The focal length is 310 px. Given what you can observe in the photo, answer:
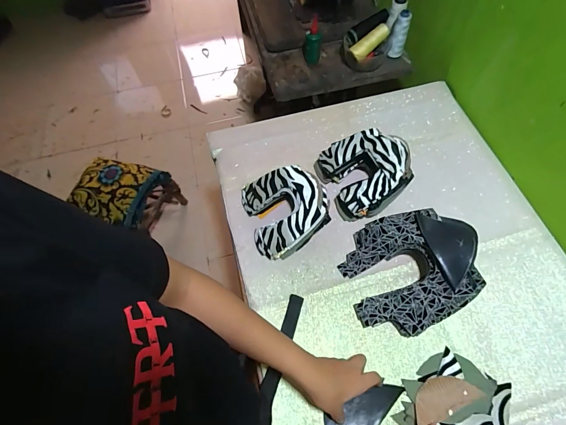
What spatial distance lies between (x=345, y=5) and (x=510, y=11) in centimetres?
46.1

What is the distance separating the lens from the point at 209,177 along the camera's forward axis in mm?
1596

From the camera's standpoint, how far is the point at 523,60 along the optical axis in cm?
58.0

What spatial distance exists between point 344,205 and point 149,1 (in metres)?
2.42

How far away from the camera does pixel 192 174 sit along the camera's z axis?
1622 millimetres

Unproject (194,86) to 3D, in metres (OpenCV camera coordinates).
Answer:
(-0.566, -0.801, 1.997)

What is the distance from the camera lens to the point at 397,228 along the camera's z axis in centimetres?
55.2

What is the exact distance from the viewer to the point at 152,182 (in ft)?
3.86

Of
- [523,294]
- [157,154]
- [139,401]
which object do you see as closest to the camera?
[139,401]

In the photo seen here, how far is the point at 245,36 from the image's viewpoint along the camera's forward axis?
2064mm

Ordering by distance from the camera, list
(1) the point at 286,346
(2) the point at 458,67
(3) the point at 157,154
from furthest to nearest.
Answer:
(3) the point at 157,154 > (2) the point at 458,67 > (1) the point at 286,346

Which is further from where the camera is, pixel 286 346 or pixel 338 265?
pixel 338 265

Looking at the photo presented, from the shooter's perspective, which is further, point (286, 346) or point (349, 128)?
point (349, 128)

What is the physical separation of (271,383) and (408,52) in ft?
2.81

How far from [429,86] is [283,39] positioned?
1.396ft

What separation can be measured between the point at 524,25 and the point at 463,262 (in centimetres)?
45.1

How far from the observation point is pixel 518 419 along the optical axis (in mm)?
475

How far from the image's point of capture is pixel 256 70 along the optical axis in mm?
1733

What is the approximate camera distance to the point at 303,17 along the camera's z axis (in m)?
0.94

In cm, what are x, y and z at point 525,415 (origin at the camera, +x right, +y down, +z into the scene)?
(36.8, 30.8, 47.7)

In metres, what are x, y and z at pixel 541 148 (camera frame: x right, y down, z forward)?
(0.499, -0.123, 0.606)

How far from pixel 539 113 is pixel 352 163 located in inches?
13.60

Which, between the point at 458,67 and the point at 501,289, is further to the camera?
the point at 458,67
